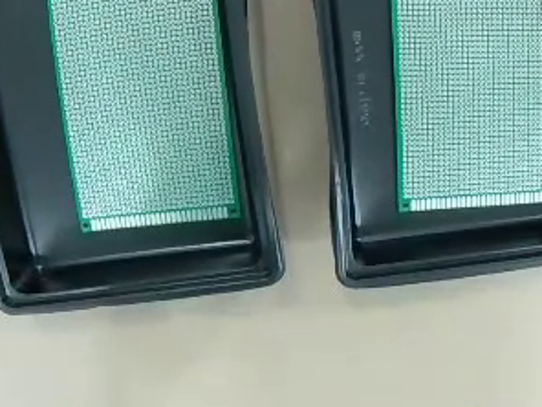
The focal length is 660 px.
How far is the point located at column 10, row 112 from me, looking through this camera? Around 11.9 inches.
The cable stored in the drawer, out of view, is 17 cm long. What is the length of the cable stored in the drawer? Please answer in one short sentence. The cable is 17 cm long.
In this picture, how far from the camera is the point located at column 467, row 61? Around 11.6 inches.
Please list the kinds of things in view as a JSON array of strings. ["black tray", "green perforated circuit board", "beige surface"]
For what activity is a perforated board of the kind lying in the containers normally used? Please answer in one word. Prototyping
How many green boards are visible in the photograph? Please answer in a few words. Two green boards
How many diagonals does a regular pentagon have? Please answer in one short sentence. A regular pentagon has five diagonals.
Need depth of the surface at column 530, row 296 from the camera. Around 12.8 inches.
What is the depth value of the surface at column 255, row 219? Around 11.6 inches.
